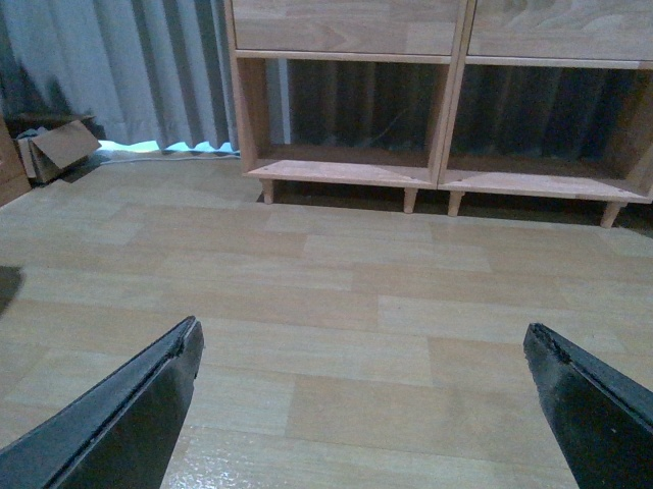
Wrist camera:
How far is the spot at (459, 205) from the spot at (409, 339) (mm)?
684
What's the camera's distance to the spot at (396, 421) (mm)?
669
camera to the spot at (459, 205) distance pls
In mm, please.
1355
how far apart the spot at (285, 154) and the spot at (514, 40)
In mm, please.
799
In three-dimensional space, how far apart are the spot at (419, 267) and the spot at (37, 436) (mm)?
1013
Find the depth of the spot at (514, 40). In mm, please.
1023
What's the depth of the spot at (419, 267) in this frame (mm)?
1036
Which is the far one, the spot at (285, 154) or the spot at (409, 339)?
spot at (285, 154)
